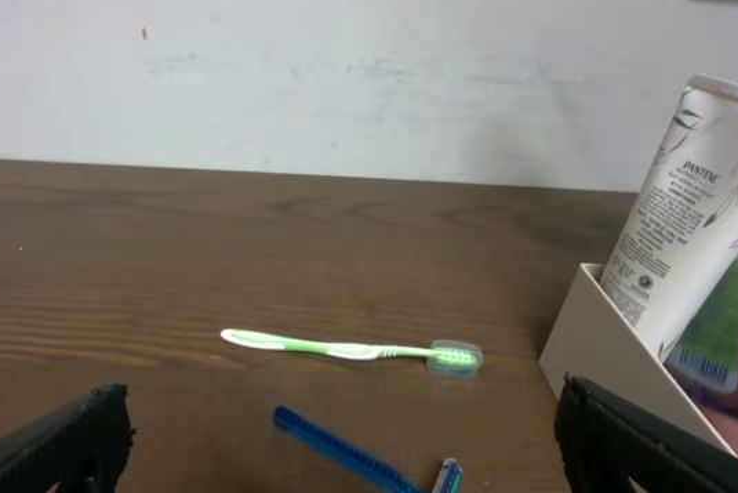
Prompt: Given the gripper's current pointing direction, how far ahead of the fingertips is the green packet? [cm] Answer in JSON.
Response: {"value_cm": 11.5}

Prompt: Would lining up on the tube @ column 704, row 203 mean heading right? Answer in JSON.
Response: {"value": true}

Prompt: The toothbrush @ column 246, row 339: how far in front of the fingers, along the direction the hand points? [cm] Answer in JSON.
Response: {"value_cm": 20.4}

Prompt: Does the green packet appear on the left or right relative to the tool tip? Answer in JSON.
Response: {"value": "right"}

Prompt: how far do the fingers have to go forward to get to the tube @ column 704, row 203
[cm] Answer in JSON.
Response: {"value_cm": 12.9}

